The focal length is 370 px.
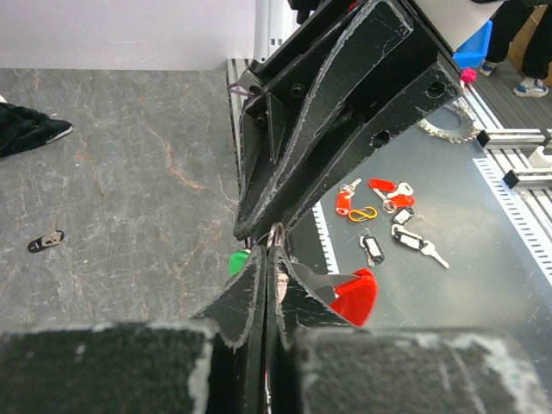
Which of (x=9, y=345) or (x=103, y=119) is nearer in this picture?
(x=9, y=345)

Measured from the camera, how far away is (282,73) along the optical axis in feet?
0.636

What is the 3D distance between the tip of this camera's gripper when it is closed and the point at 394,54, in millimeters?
107

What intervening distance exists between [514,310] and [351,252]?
0.249 metres

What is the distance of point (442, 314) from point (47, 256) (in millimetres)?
557

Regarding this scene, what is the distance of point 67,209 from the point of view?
56.0cm

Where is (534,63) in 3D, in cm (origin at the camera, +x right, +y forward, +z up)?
(160.7, 231.7, 89.3)

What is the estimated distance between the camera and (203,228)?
0.570 meters

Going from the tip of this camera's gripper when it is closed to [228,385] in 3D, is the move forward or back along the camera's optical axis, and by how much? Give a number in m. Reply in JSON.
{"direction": "back", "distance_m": 0.102}

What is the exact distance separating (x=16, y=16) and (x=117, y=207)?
18.52 inches

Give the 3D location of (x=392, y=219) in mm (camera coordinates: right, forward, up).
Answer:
(192, 621, -21)

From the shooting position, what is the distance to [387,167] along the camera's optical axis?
2.285 feet

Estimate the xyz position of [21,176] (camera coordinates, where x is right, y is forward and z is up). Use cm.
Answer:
(-40.6, 58.7, 4.9)

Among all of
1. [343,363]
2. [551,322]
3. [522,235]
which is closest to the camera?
[343,363]

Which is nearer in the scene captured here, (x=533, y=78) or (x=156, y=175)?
(x=156, y=175)

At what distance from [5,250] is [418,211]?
2.080ft

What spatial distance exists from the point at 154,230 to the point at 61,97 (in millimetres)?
374

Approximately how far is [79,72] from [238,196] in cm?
46.0

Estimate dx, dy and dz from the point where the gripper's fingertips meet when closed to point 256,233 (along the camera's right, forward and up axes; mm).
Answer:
(-6, 32, 6)

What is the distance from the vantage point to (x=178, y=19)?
765 millimetres

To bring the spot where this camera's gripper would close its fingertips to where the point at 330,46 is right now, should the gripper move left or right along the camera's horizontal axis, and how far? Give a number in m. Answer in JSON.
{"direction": "right", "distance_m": 0.029}

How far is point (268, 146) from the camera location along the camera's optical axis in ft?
0.655

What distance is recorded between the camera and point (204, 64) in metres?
0.851

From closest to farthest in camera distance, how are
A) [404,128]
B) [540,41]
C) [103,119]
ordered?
[404,128], [103,119], [540,41]

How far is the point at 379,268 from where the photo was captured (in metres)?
0.560

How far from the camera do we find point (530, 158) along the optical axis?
761 mm

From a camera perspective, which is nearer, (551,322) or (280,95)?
(280,95)
